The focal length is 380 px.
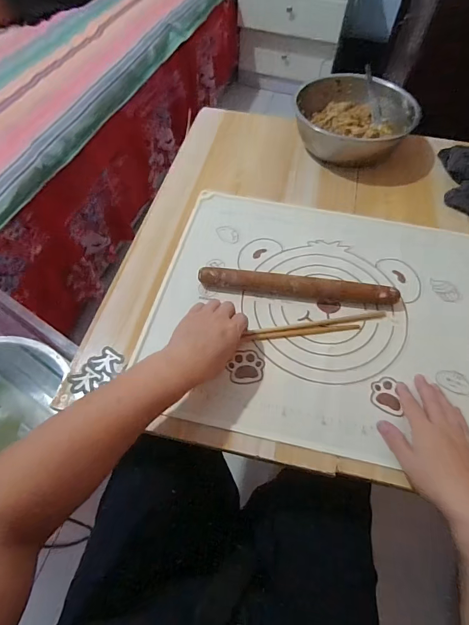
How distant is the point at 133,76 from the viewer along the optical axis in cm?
105.6

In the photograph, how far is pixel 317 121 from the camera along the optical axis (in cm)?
76.5

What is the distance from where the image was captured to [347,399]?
1.548 feet

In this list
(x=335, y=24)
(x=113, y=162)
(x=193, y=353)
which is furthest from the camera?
(x=335, y=24)

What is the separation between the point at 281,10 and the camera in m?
1.538

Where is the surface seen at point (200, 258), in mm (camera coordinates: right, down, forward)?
(-54, -86, 595)

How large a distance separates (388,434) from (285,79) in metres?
1.821

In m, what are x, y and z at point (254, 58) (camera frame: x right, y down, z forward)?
(0.093, -1.170, 1.741)

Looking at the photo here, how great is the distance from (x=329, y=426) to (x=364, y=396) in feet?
0.203

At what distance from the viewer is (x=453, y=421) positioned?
16.86 inches

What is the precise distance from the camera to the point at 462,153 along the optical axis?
0.679 metres

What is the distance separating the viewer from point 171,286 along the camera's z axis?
564 mm

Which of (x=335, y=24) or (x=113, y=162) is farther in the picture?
(x=335, y=24)

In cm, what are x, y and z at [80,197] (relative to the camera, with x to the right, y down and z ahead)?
(-40.0, -30.0, 97.9)

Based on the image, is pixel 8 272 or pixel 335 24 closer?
pixel 8 272

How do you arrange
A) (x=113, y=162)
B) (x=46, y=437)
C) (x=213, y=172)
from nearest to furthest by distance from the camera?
1. (x=46, y=437)
2. (x=213, y=172)
3. (x=113, y=162)

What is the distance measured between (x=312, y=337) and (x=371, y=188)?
336 mm

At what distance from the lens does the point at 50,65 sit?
973 mm

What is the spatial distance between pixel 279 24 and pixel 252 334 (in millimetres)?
1643

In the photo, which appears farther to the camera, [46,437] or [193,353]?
[193,353]

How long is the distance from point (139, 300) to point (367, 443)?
0.356 metres

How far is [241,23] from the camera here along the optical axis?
162.6cm

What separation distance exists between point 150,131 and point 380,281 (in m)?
0.957
